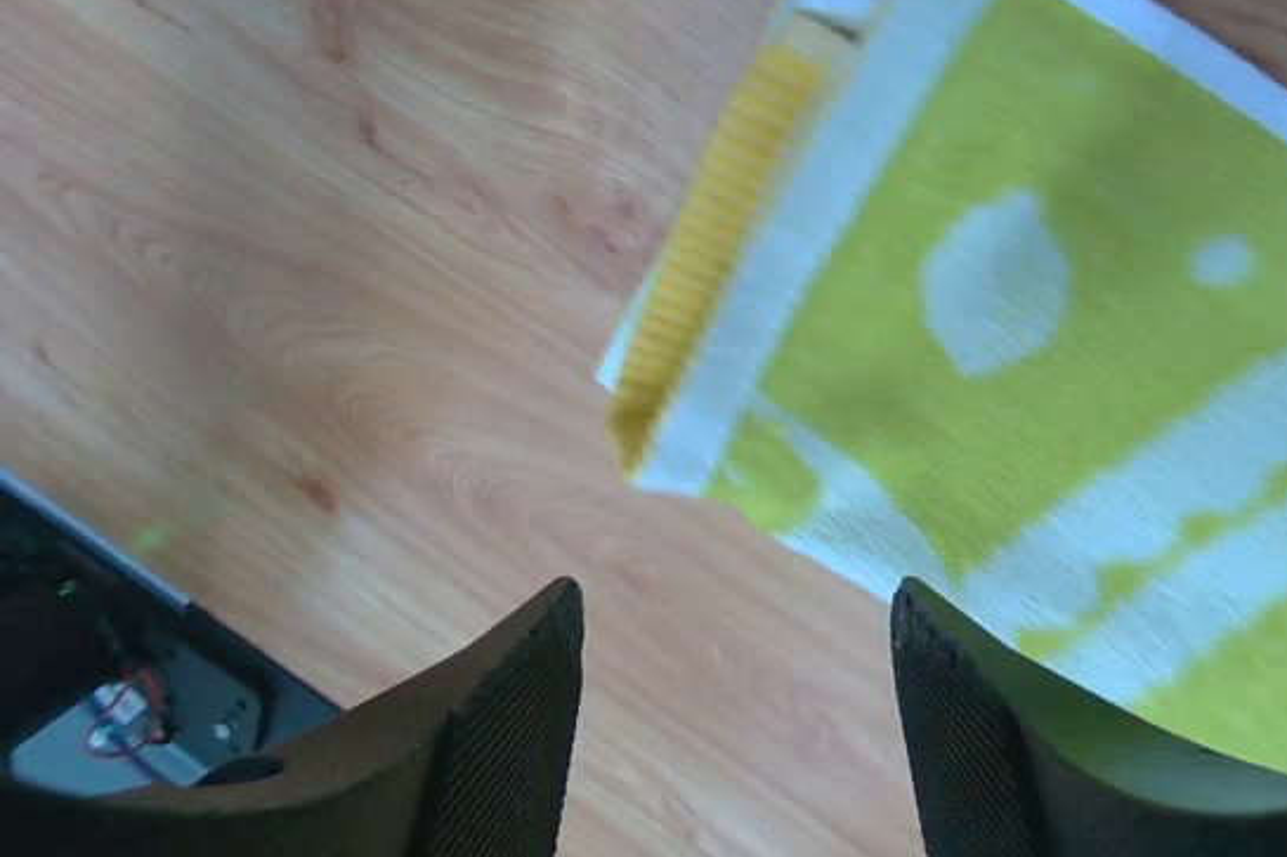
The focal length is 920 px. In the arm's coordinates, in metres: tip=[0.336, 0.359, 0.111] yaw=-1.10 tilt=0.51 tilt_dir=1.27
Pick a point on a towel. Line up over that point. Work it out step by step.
Towel: pixel (1030, 312)
Where the gripper would land: (855, 423)
Gap right in the image ≈ 0.033 m
Gap up in the image ≈ 0.028 m
Image right, in the arm's axes = (cos(yaw), sin(yaw)) = (cos(-1.10), sin(-1.10)) = (0.454, -0.891)
Image up, in the arm's axes = (-sin(yaw), cos(yaw)) = (0.891, 0.454)
Move = gap right * image right + gap up * image up = 0.033 * (0.454, -0.891) + 0.028 * (0.891, 0.454) = (0.040, -0.017) m
New position = tip + move = (0.336, 0.359) + (0.040, -0.017) = (0.376, 0.342) m
Length of the move = sqrt(0.040^2 + (-0.017)^2) = 0.043 m
Lined up already (within 0.02 m)? 0.043 >= 0.02, so no
